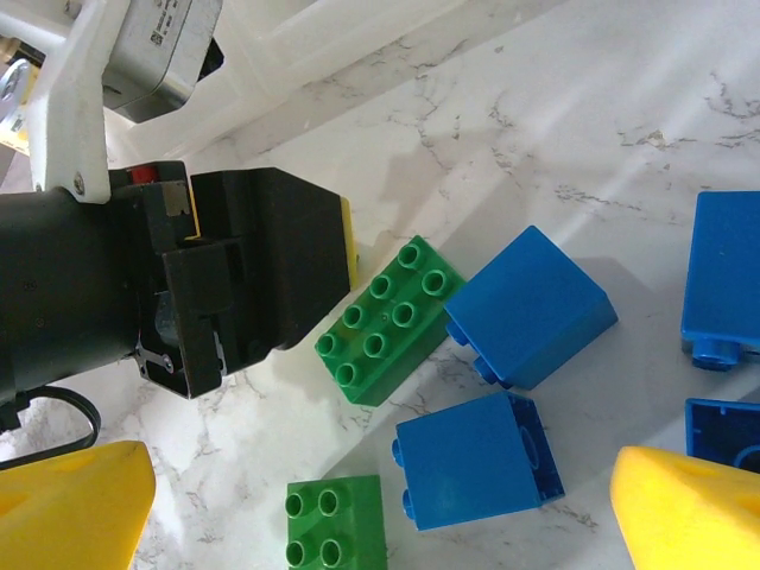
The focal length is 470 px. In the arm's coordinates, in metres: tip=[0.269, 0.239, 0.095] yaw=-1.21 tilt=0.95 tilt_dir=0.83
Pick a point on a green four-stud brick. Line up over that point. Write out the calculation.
Green four-stud brick: at (337, 526)
Going straight down, the gripper lands at: (477, 471)
Error right in the image ≈ -0.059 m
Error up in the image ≈ -0.017 m
Image right, in the arm's axes = (cos(yaw), sin(yaw)) = (cos(-1.21), sin(-1.21)) = (0.353, -0.936)
Image up, in the arm's axes = (-sin(yaw), cos(yaw)) = (0.936, 0.353)
Move = error right × image right + error up × image up = -0.059 × (0.353, -0.936) + (-0.017) × (0.936, 0.353) = (-0.037, 0.049) m
Goal = tip + move = (0.269, 0.239) + (-0.037, 0.049) = (0.232, 0.288) m
Length of the move = √((-0.037)² + 0.049²) = 0.061 m
Lined up before the move (within 0.02 m)? 0.061 ≥ 0.02, so no
